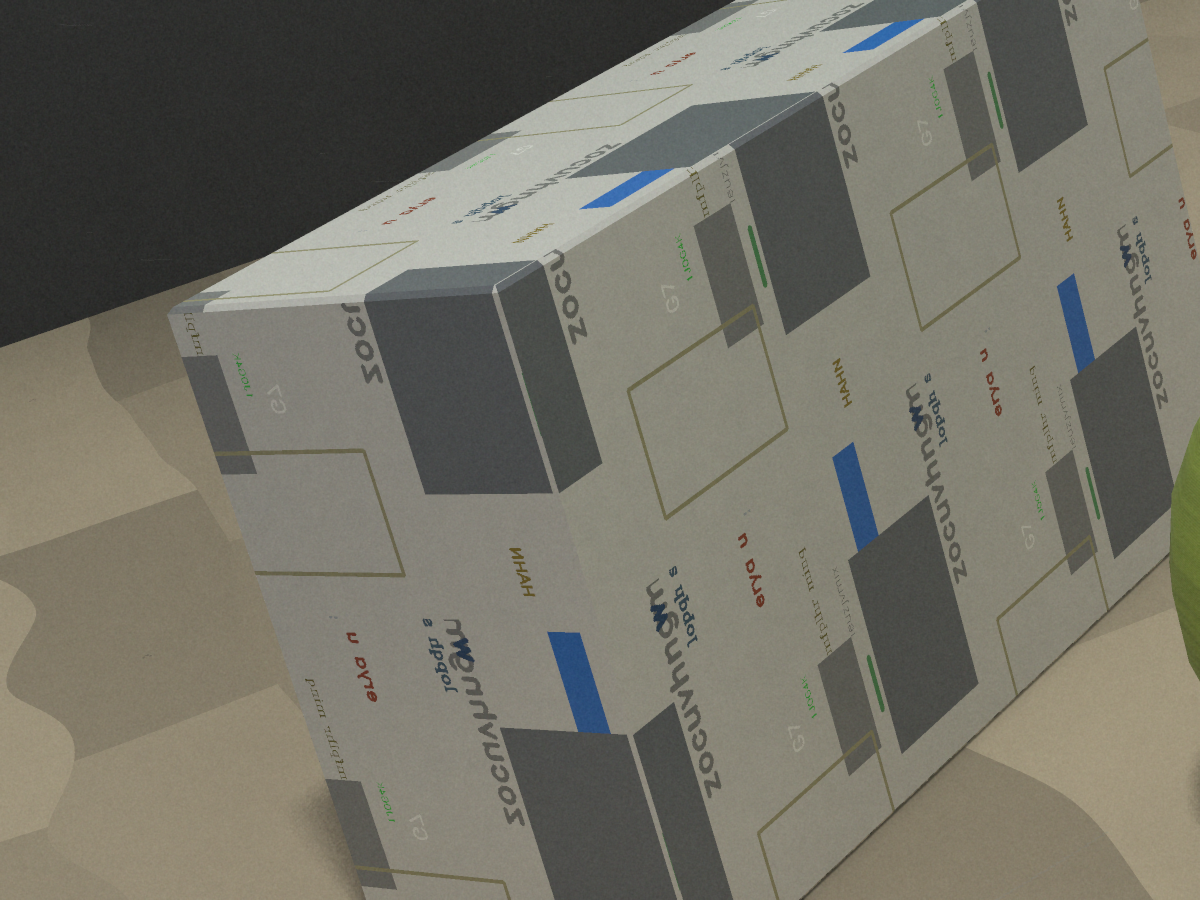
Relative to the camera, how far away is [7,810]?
560mm

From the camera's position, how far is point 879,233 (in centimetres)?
45.5

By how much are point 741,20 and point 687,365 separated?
110 millimetres

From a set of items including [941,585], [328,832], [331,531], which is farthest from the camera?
[328,832]

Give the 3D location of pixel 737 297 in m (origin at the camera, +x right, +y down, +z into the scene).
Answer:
(0.019, -0.021, 0.429)

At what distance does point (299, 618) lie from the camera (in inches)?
17.39

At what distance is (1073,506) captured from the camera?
495 millimetres

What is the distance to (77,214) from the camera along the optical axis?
36.00 inches

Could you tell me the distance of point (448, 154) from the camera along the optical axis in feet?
3.086

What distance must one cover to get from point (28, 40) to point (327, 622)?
49.9cm

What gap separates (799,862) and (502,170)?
110 millimetres

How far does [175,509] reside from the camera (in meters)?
0.709

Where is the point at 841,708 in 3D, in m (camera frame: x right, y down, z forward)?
(0.035, 0.038, 0.446)

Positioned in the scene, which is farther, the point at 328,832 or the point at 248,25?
the point at 248,25

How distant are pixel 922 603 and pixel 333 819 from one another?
0.371ft

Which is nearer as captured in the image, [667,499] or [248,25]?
[667,499]

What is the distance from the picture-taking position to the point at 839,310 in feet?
1.467

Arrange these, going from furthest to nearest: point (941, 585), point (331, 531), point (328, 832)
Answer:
1. point (328, 832)
2. point (941, 585)
3. point (331, 531)

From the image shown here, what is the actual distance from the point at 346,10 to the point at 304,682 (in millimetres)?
504

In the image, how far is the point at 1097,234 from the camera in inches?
19.78

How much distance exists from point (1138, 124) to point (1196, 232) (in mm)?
180

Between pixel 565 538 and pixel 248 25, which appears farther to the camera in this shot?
pixel 248 25

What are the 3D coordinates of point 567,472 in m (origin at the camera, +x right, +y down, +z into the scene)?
(-0.004, 0.003, 0.401)
